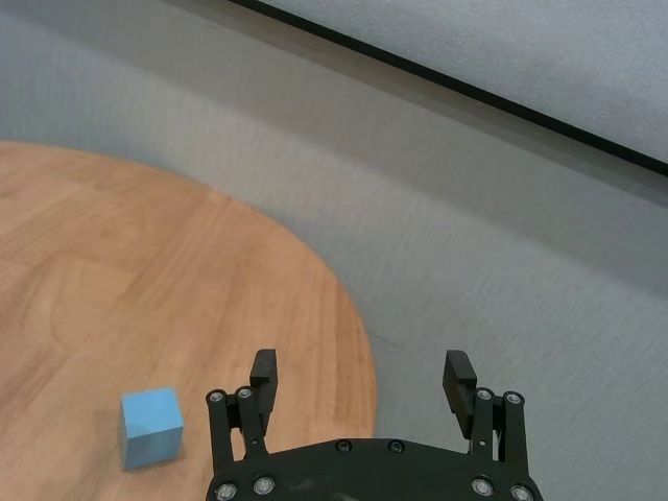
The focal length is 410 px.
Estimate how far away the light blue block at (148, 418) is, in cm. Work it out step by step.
Actual size ≈ 4.2 cm
Opposite edges: (144, 392), (156, 463)
Size in the image = sqrt((156 - 144)^2 + (463 - 392)^2) = 72 px
Distance from the camera = focal length * actual size / size in the image = 410 * 4.2 / 72 = 23.9 cm
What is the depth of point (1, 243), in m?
0.357
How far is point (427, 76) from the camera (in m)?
0.441
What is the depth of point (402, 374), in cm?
63.4
